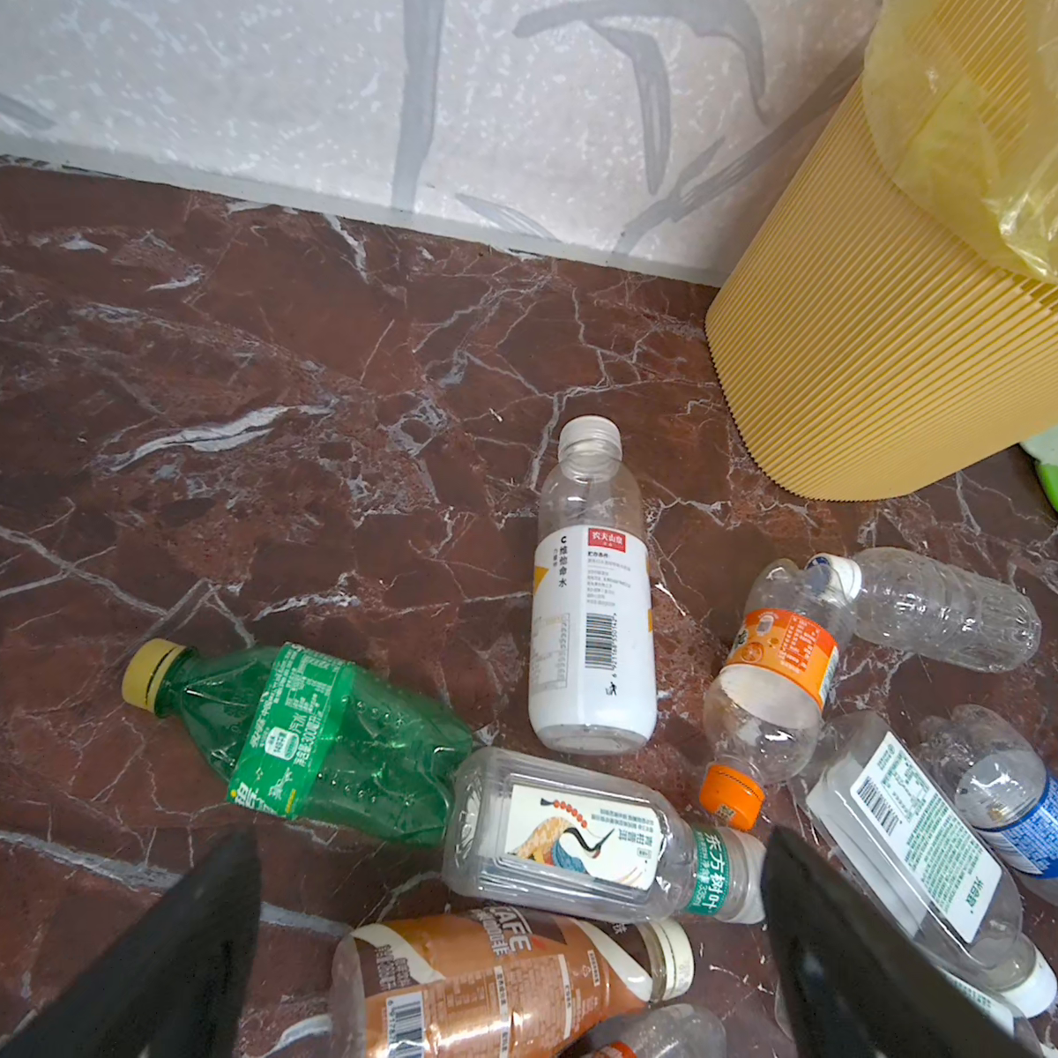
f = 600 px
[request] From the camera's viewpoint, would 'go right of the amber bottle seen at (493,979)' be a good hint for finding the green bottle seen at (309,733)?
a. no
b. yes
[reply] a. no
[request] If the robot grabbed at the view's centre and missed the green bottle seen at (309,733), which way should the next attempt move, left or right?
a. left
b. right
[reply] a. left
